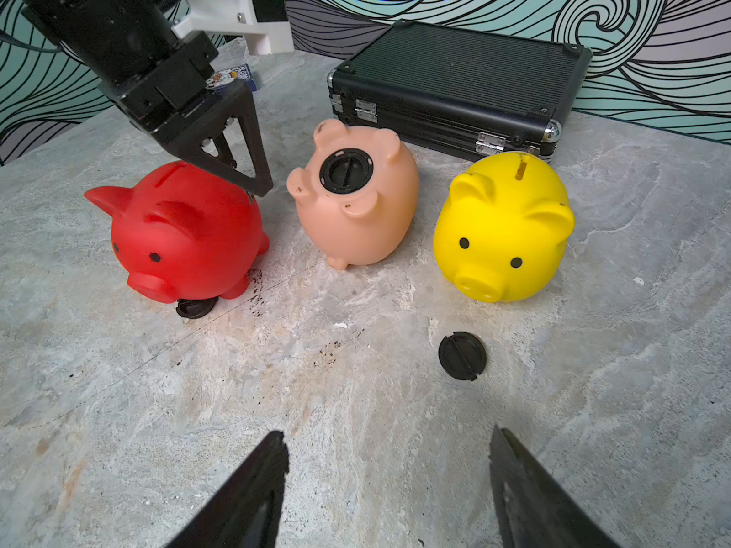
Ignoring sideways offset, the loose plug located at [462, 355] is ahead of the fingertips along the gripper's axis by 134 millimetres.
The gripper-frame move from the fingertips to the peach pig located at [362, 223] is 16 millimetres left, 12 millimetres up and 165 millimetres forward.
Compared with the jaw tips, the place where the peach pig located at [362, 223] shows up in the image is higher.
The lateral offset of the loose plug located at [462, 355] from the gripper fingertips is 66 millimetres right.
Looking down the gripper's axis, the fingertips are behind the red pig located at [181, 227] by 157 millimetres.
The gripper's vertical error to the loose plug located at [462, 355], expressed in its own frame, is 83 millimetres down.
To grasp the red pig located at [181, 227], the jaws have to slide left.
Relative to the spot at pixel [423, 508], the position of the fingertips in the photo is higher.
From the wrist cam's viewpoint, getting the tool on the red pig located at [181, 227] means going up.
